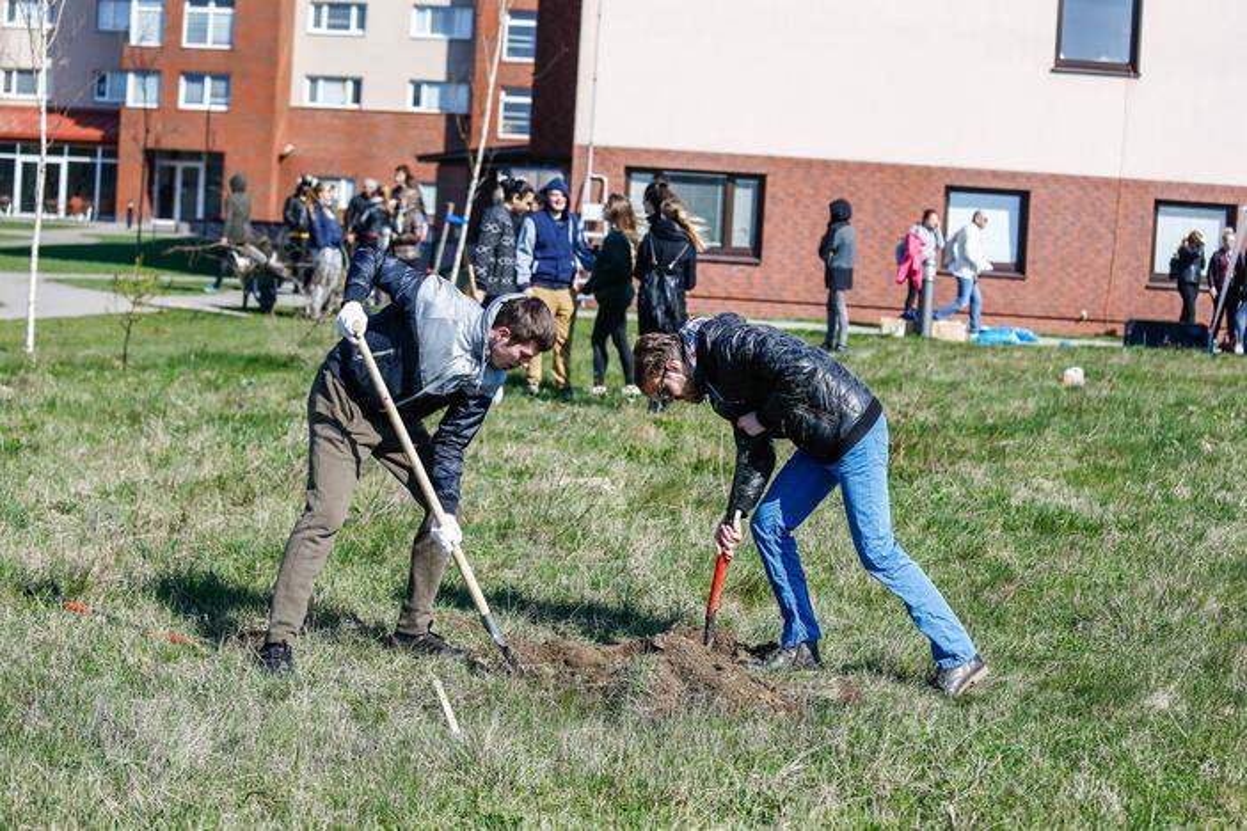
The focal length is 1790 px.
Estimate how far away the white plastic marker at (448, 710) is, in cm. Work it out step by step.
Edge pixels: (434, 677), (457, 736)
Actual span across the view ≈ 22.9 cm
Span in the image = sqrt((457 - 434)^2 + (736 - 677)^2) = 63 px
Distance from the camera = focal length * actual span / span in the image = 1790 * 22.9 / 63 = 650.7 cm
